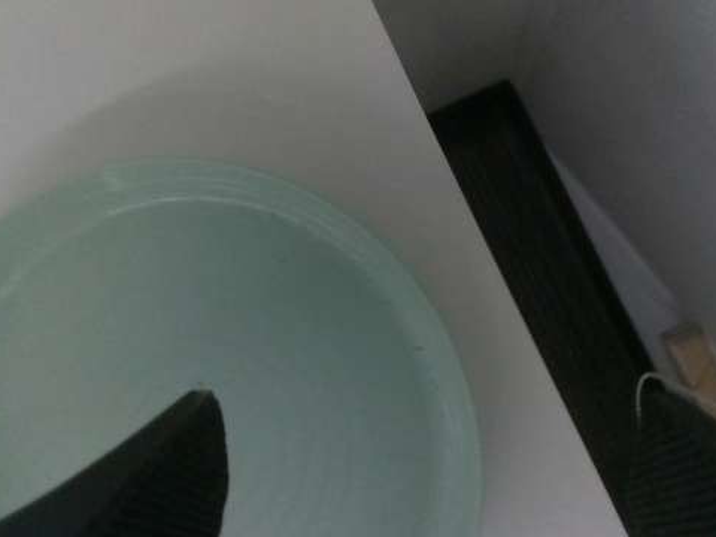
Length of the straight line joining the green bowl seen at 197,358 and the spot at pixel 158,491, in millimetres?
133
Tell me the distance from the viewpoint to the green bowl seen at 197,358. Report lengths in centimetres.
22.2
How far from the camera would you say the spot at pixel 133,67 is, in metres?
0.224
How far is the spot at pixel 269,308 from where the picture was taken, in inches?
8.6
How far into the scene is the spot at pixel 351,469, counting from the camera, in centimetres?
21.6
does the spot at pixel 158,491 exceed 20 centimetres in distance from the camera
No
